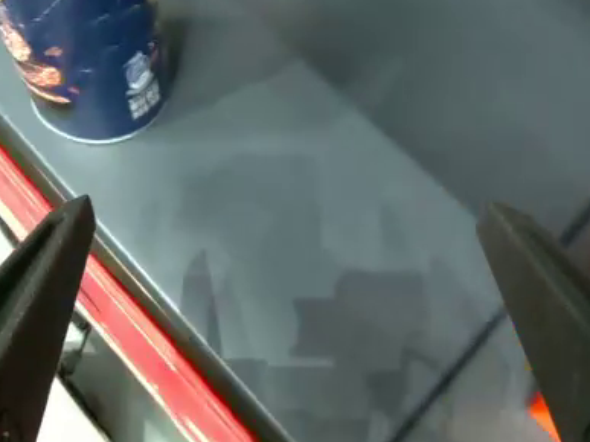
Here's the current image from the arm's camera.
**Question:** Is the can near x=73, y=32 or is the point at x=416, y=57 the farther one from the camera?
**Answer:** point at x=416, y=57

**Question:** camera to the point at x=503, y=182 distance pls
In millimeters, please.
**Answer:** 267

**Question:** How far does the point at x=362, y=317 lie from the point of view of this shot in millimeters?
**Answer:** 225

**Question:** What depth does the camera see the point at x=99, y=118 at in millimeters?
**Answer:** 215

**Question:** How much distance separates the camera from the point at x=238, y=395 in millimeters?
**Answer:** 204

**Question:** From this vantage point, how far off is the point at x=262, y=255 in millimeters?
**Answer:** 227

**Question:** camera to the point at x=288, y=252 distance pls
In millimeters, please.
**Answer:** 230

